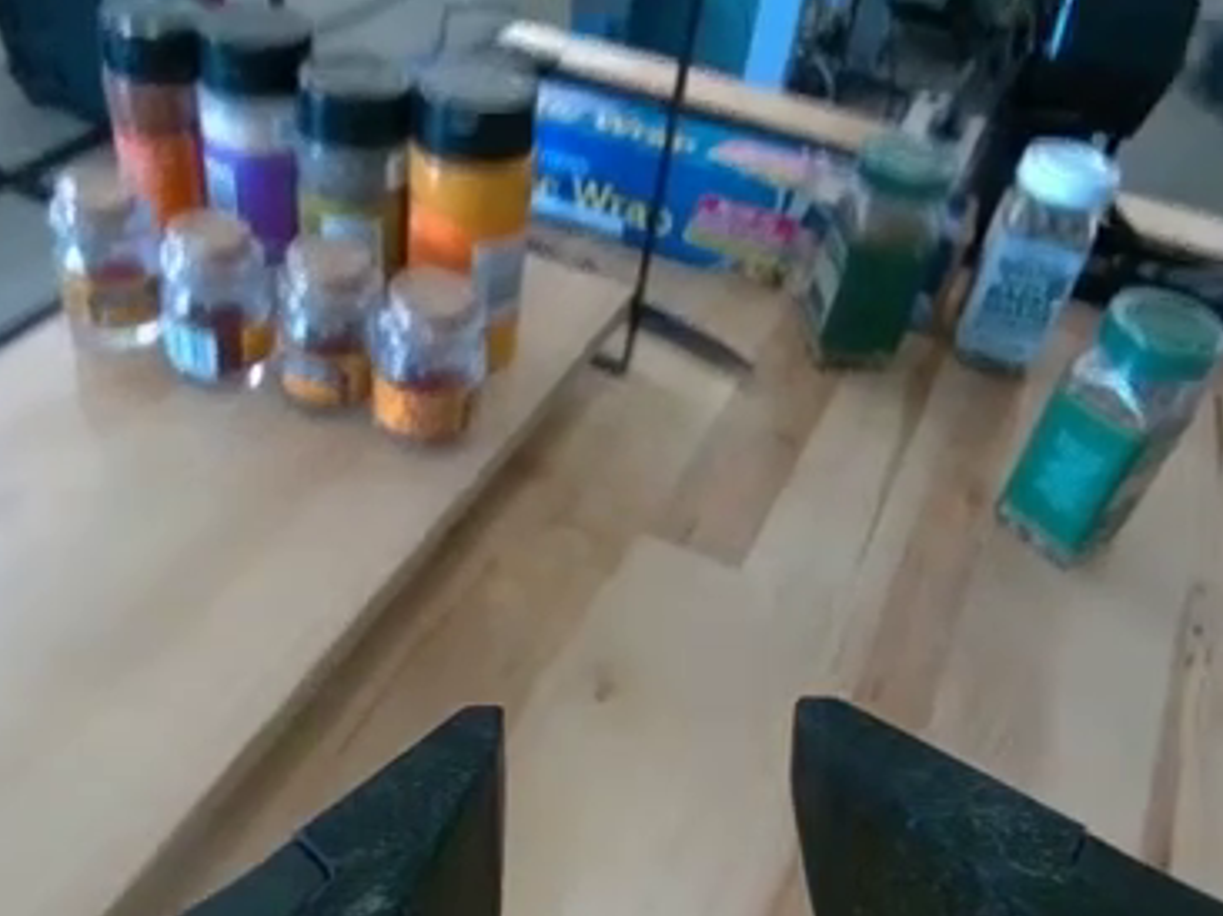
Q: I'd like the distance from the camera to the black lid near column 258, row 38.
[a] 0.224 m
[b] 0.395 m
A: b
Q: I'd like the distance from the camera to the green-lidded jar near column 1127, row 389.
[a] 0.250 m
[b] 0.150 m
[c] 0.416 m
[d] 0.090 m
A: c
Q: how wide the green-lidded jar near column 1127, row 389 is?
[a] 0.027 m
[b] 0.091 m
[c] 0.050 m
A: c
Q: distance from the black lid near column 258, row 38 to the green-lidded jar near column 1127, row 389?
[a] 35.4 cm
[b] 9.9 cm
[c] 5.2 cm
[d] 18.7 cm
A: a
